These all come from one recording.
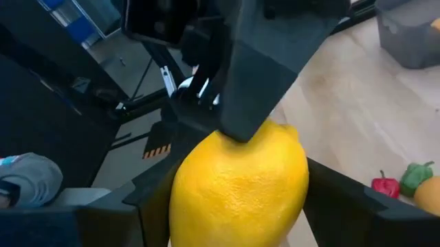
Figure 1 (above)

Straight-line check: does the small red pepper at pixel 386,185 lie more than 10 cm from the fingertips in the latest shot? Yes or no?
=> Yes.
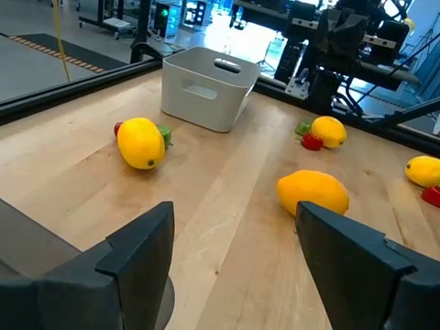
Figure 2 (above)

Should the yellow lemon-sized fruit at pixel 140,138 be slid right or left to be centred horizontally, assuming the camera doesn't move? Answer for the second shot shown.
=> Right.
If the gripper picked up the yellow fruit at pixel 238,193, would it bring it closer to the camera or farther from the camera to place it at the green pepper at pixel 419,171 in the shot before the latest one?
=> Farther.
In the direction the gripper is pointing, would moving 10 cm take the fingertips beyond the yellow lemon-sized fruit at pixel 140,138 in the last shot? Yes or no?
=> No.
